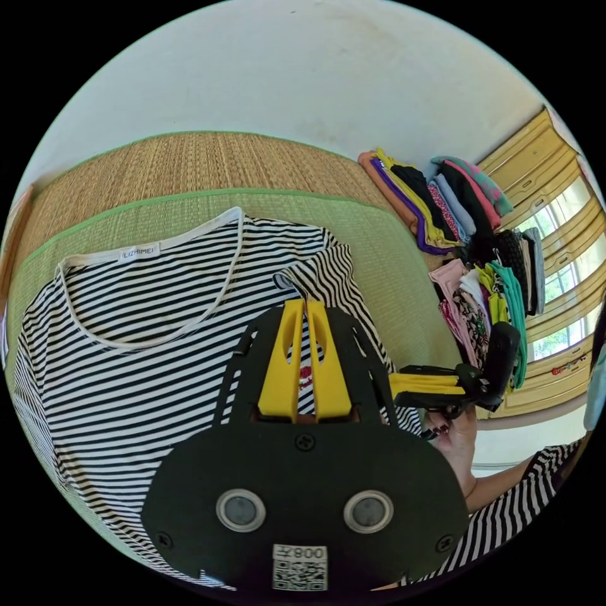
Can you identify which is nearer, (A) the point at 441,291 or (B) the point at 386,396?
(B) the point at 386,396

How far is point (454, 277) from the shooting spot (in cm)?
44.9

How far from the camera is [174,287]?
16.8 centimetres

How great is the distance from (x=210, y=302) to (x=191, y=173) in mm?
253

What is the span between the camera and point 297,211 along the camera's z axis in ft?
0.938

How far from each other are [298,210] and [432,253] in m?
0.515

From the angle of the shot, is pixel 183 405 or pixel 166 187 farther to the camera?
pixel 166 187

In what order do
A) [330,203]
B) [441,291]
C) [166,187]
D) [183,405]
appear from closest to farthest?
[183,405] < [166,187] < [330,203] < [441,291]

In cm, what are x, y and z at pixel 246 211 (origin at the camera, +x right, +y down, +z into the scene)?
(-9.1, -14.8, 24.0)

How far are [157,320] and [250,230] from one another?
164 millimetres

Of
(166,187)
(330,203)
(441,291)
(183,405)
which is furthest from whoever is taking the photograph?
(441,291)

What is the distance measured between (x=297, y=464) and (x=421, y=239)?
61.9 centimetres

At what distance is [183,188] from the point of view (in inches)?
8.15

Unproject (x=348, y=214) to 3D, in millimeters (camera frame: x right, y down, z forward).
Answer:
(96, -207, 352)

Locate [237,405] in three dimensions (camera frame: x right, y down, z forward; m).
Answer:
(-0.027, 0.039, 0.061)

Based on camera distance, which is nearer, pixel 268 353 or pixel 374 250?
pixel 268 353

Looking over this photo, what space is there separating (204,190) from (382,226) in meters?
0.409

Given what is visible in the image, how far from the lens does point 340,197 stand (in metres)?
0.363

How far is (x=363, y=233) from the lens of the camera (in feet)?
1.152

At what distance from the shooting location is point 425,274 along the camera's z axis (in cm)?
43.1

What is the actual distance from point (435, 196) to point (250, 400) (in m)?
1.043

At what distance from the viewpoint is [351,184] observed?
0.426 metres

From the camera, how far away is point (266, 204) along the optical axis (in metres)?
0.261
